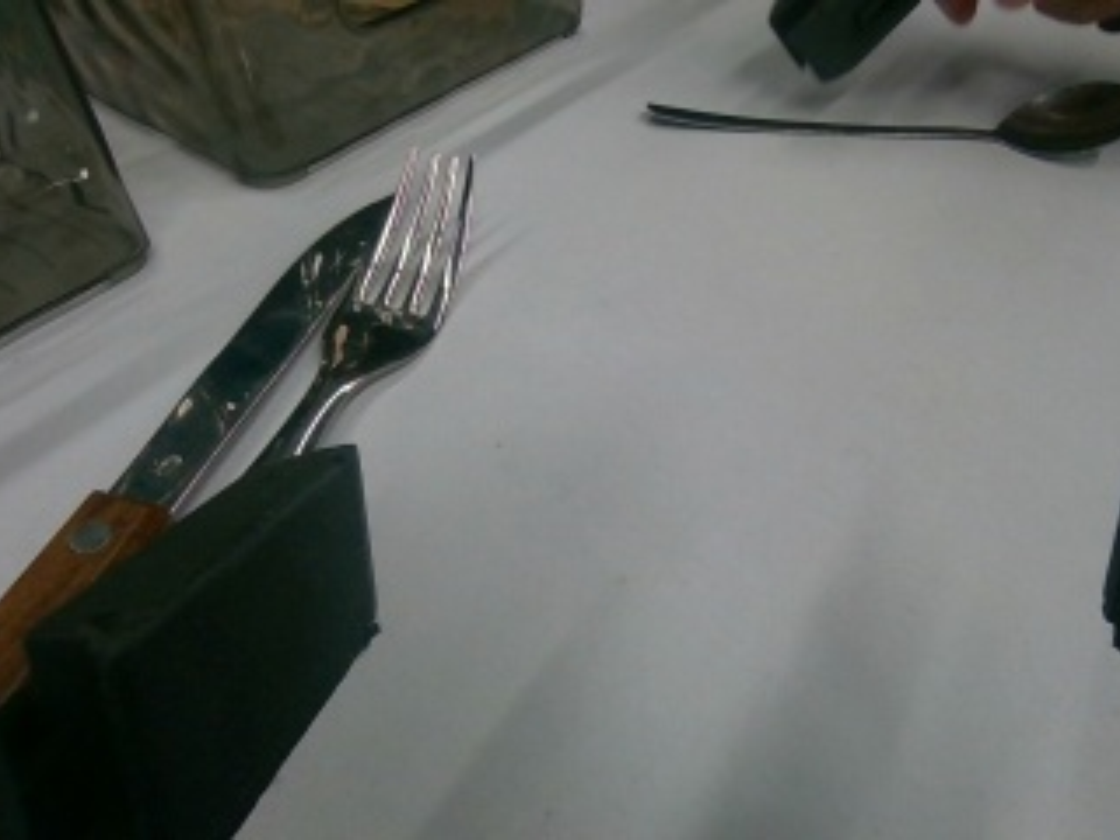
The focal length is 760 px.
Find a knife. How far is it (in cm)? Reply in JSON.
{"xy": [124, 516], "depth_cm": 12.8}
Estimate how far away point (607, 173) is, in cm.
23.2
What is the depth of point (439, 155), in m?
0.222
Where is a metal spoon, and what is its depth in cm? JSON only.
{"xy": [1083, 113], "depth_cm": 27.9}
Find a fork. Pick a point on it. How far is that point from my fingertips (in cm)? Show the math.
Where the fingertips would meet: at (733, 470), depth: about 11.4 cm
Fork: at (383, 330), depth: about 17.4 cm
Ahead = object depth - fingertip depth = 17.4 - 11.4 = 6.0 cm
Right of the fingertips: about -7.5 cm
Down from the fingertips: about -2.8 cm
Distance = sqrt(ahead^2 + right^2 + down^2) = sqrt(6.0^2 + (-7.5)^2 + (-2.8)^2) = 10.0 cm
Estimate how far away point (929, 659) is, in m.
0.145
